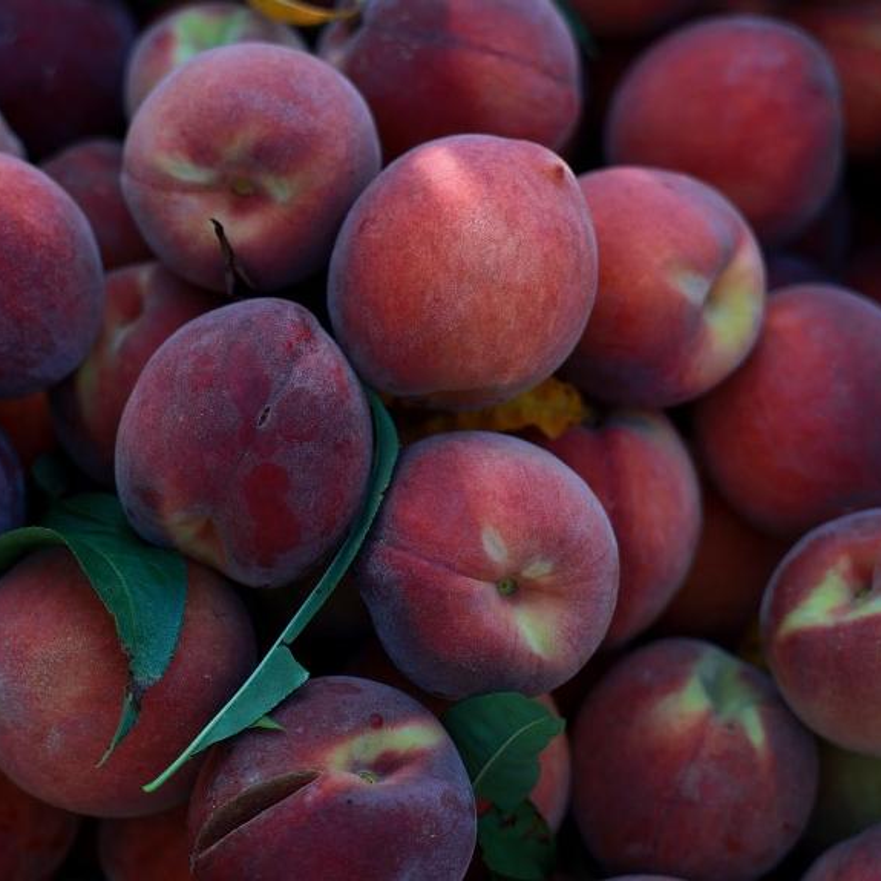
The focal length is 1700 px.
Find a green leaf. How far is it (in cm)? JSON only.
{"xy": [282, 658], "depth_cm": 44.2}
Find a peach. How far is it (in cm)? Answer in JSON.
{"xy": [247, 442], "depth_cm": 43.5}
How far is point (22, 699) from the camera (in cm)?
45.3
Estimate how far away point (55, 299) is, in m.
0.491
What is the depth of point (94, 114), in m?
0.644
